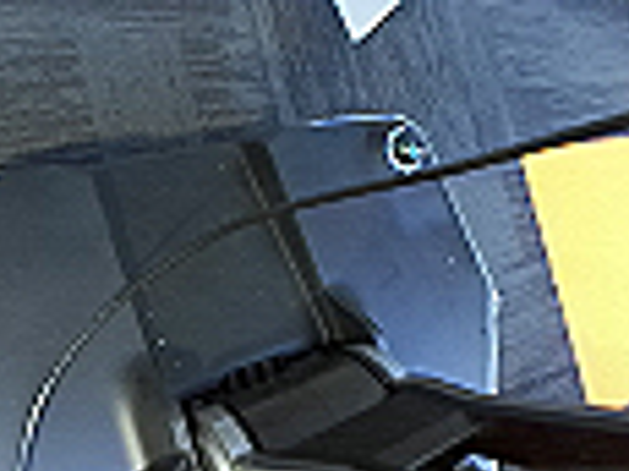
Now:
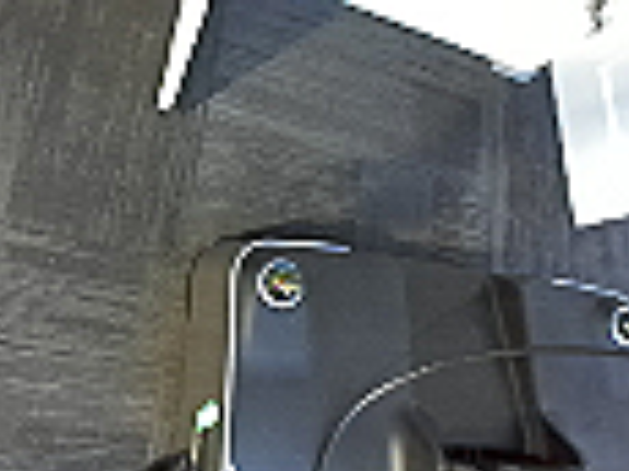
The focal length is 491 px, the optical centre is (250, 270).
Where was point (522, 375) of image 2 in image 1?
[297, 250]
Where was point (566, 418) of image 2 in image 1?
[356, 284]
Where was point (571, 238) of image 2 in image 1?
[358, 56]
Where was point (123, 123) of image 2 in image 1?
out of view
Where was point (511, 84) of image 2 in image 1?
out of view
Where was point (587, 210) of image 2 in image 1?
[364, 19]
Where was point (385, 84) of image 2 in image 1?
out of view
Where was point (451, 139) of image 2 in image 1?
out of view
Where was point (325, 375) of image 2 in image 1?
out of view
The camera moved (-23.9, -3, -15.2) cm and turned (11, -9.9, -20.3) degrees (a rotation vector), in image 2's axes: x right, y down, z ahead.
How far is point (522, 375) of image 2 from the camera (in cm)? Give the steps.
Same point in image 1: (297, 250)
Lens distortion: small
Without the rotation = (297, 250) rotated by (-11, 9.9, 20.3) degrees = (372, 378)
Parallax in x = 372 - 522 = -150 px
Pixels from centre = 372 - 250 = 122 px
Depth = (focal length * move right - pixels from centre * move ahead) / parallax = (491 * (-23.9) - 122 * (-15.2)) / (-150) = (-11734.9 - (-1854.4)) / (-150) = -9880.5 / (-150) = 65.9 cm
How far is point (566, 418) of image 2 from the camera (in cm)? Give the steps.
Same point in image 1: (356, 284)
Lens distortion: small
Without the rotation = (356, 284) rotated by (-11, 9.9, 20.3) degrees = (422, 437)
Parallax in x = 422 - 566 = -144 px
Pixels from centre = 422 - 250 = 172 px
Depth = (focal length * move right - pixels from centre * move ahead) / parallax = (491 * (-23.9) - 172 * (-15.2)) / (-144) = (-11734.9 - (-2614.4)) / (-144) = -9120.5 / (-144) = 63.3 cm
